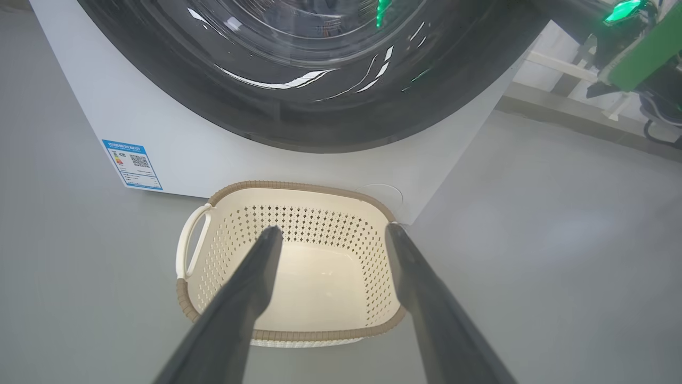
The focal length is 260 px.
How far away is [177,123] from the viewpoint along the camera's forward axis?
1.181ft

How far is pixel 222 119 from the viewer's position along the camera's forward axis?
1.045ft

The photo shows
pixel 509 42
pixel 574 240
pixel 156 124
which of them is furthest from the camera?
pixel 574 240

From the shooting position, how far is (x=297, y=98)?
30.6 cm

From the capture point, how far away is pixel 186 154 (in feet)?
1.325

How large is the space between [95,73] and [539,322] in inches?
31.87

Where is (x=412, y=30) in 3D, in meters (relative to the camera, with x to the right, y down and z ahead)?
(0.075, -0.167, 0.269)

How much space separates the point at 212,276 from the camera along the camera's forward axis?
1.167 ft

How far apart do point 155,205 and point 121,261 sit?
11.5cm

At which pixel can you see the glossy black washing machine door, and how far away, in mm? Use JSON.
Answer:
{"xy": [319, 80], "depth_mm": 298}

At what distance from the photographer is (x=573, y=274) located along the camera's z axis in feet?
1.928

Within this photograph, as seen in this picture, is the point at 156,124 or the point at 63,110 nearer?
the point at 156,124

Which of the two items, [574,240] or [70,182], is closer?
[70,182]

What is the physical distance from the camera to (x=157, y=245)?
42.9 centimetres

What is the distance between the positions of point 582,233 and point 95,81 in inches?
42.74

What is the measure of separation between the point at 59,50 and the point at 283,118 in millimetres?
276

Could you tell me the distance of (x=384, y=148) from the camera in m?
0.402

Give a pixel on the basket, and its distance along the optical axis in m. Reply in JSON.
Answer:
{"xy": [297, 189], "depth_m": 0.406}

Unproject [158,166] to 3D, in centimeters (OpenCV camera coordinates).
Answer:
(-30.2, -3.6, 42.0)

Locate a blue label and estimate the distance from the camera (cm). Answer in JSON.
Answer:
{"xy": [132, 172], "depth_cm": 43.1}
